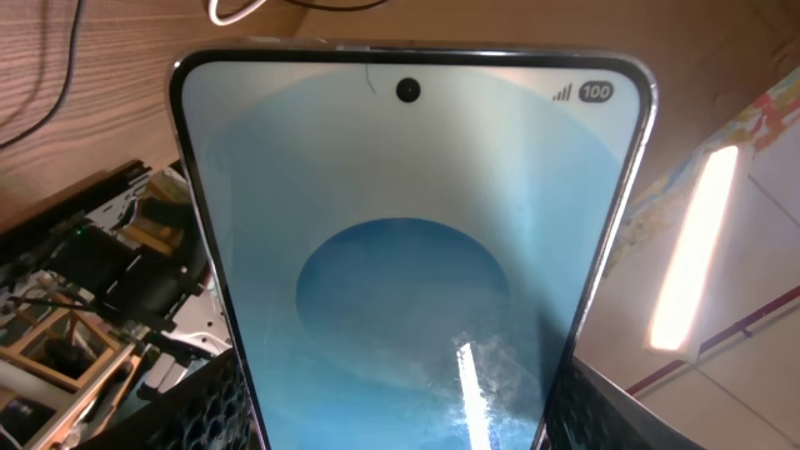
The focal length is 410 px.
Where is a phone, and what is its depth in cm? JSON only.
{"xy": [409, 174], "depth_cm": 6.8}
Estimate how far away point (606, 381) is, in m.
0.074
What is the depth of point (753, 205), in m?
2.072
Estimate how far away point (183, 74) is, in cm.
6.2
